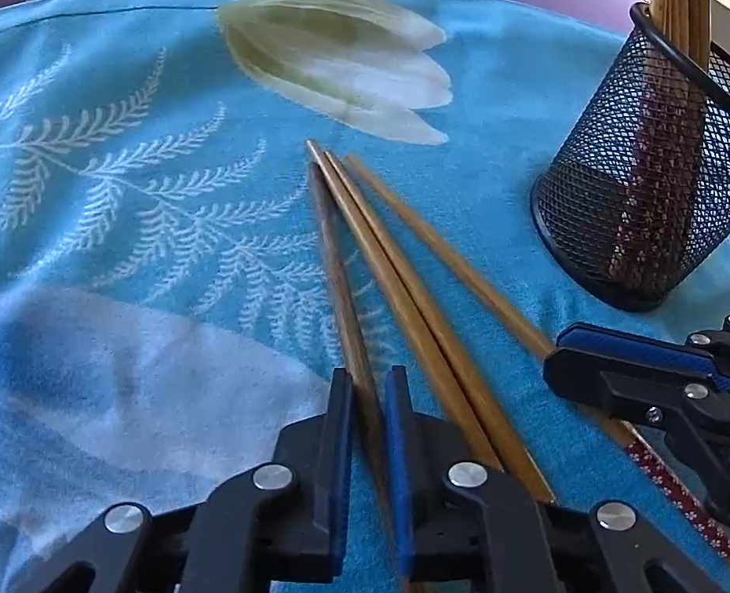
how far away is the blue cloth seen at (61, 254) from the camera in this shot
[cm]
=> Depth: 12.5 cm.
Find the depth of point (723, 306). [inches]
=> 7.7 in, roughly.
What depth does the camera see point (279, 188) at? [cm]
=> Roughly 16.4 cm.
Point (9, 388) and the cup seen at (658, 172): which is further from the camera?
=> My answer is the cup seen at (658, 172).
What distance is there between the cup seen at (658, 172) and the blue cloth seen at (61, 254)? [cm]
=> Close to 19.6 cm.
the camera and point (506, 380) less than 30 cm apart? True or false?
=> true
